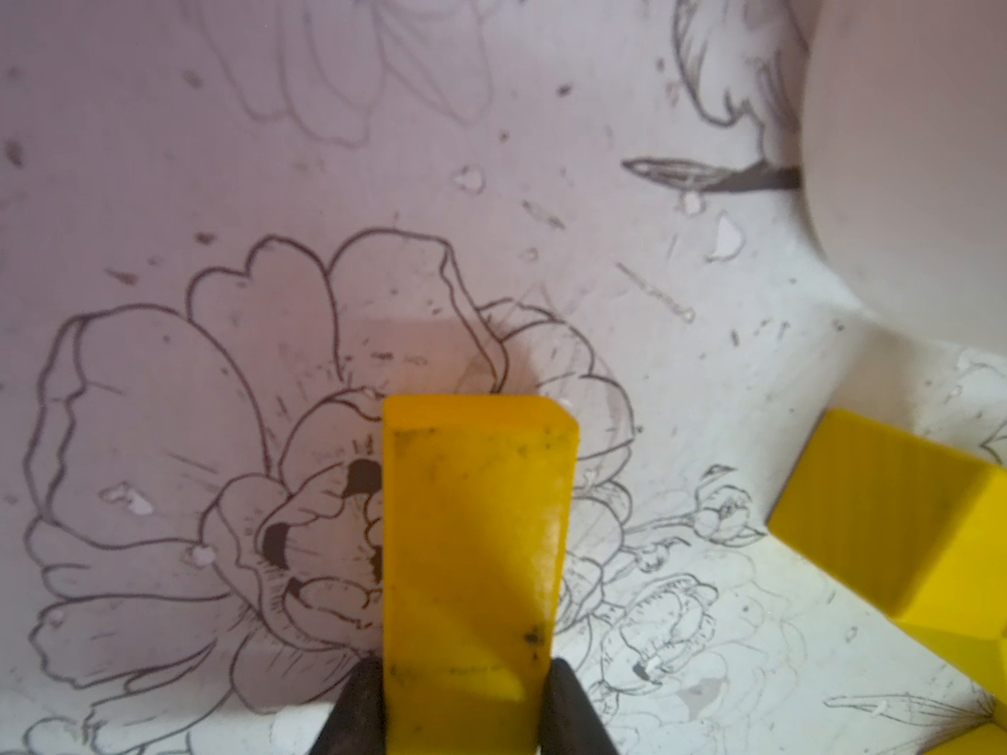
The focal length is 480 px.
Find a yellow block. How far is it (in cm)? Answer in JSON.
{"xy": [480, 455], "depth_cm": 7.0}
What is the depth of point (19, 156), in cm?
6.1
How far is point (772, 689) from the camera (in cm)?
12.8
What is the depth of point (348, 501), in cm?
8.5
